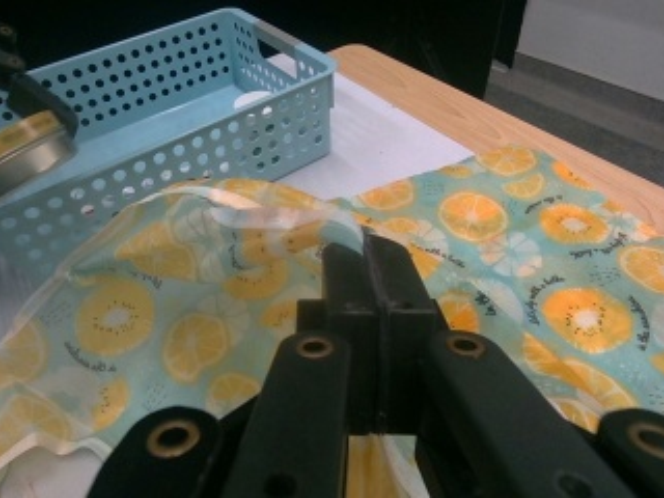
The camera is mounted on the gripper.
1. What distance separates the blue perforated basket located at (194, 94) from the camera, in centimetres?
around 51.1 centimeters
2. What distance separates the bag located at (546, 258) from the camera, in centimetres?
around 30.9 centimeters
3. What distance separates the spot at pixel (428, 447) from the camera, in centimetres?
around 7.5 centimeters
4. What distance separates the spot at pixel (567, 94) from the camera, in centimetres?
around 162.7 centimeters
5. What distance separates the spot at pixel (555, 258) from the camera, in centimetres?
around 30.8 centimeters
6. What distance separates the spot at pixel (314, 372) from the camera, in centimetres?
around 6.6 centimeters
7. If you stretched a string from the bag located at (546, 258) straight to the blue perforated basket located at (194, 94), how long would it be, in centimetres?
around 40.8 centimeters
